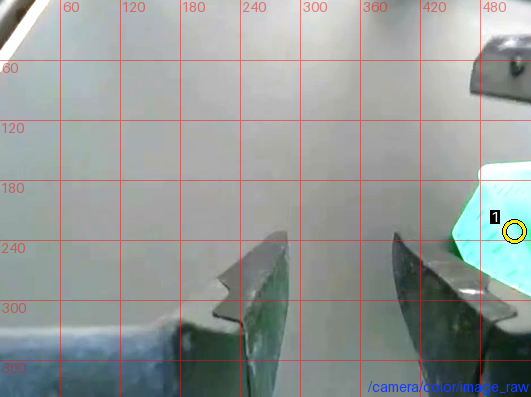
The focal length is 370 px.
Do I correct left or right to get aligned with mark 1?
right
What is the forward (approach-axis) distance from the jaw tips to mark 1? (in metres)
~0.071 m
